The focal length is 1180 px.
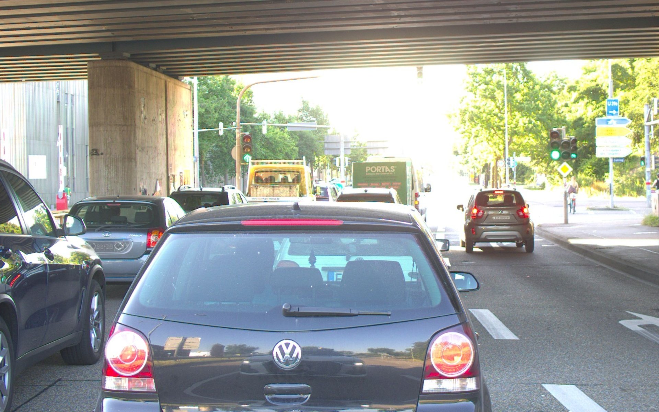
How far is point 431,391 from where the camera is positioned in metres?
4.40

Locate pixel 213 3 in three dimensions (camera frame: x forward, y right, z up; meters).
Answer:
(22.68, -2.20, 3.79)

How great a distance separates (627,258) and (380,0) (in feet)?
23.8

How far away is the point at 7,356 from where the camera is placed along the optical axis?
24.2 ft

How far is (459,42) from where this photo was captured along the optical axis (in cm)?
3004

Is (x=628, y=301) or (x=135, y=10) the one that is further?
(x=135, y=10)

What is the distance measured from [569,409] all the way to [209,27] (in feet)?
63.7

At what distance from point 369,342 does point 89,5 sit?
19.4 m

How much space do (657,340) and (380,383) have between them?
8441mm

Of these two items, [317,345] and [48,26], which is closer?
[317,345]

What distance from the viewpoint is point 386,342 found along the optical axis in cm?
442

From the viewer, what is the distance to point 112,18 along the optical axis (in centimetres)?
2442

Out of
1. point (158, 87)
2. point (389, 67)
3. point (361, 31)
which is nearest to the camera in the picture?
point (361, 31)

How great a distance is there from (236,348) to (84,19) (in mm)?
20895

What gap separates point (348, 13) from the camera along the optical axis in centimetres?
2474

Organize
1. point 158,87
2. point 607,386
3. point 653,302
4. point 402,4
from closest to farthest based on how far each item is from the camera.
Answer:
point 607,386
point 653,302
point 402,4
point 158,87

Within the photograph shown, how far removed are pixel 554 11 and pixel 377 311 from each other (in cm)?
2121

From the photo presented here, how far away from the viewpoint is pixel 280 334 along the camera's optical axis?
14.4 ft

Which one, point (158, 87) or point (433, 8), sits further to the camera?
point (158, 87)

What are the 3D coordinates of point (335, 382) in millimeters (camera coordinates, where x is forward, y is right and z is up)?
(4405, 29, -671)

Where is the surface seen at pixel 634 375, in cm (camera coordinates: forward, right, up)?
(994, 260, -146)

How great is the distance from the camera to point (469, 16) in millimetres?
25226

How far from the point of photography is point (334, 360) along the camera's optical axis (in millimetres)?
4332
